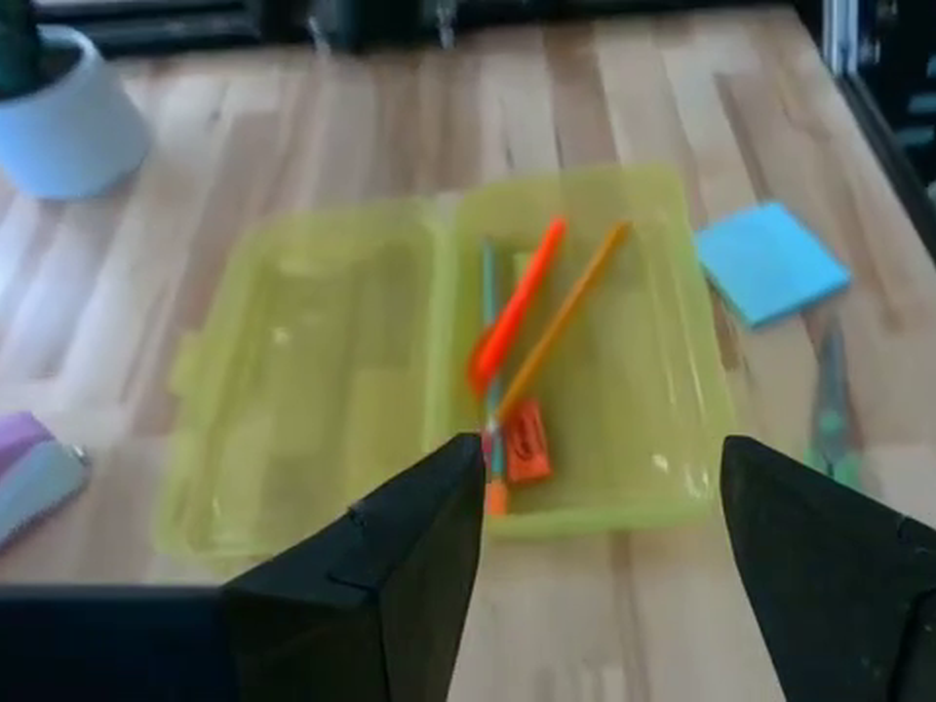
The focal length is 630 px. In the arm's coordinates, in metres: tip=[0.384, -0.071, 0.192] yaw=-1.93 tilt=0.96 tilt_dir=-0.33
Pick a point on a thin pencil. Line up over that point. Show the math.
Thin pencil: pixel (558, 328)
Going straight down, the gripper lands at: (604, 664)
Offset right in the picture ≈ -0.018 m
Offset up in the picture ≈ 0.172 m
Picture right, in the arm's axes = (cos(yaw), sin(yaw)) = (cos(-1.93), sin(-1.93)) = (-0.352, -0.936)
Picture up, in the arm's axes = (-sin(yaw), cos(yaw)) = (0.936, -0.352)
Move = offset right × picture right + offset up × picture up = -0.018 × (-0.352, -0.936) + 0.172 × (0.936, -0.352) = (0.167, -0.044) m
New position = tip + move = (0.384, -0.071) + (0.167, -0.044) = (0.551, -0.115) m
Distance to move = √(0.167² + (-0.044)²) = 0.173 m
Lined up before moving (within 0.02 m)? 0.173 ≥ 0.02, so no
